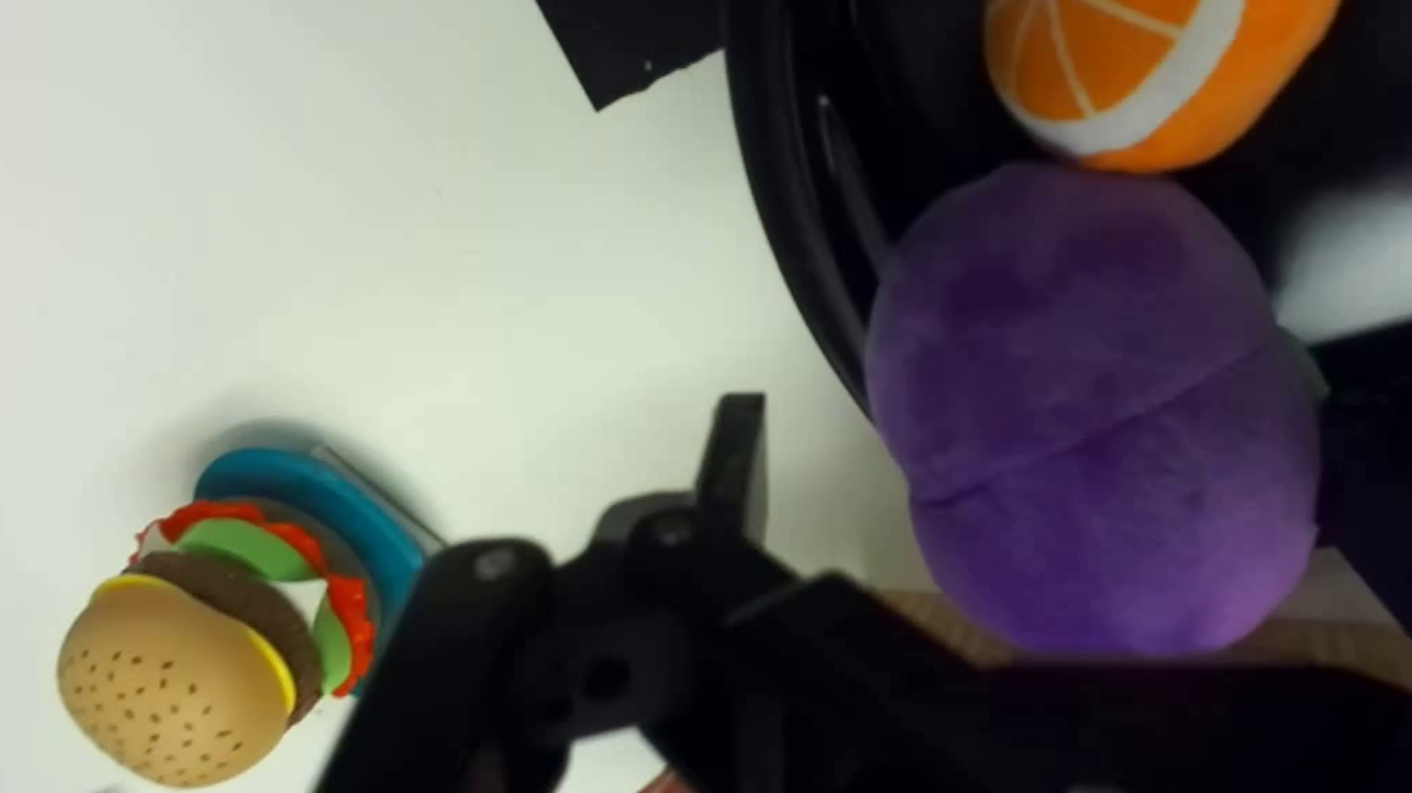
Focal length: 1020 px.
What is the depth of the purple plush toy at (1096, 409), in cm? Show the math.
True size ~ 6.9 cm
Edge pixels: (871, 409), (1319, 409)
Size in the image = 1319 - 871 = 448 px
Depth = focal length * true size / size in the image = 1020 * 6.9 / 448 = 15.7 cm
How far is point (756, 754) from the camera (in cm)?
9.8
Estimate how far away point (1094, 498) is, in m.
0.148
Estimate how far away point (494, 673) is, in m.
0.092
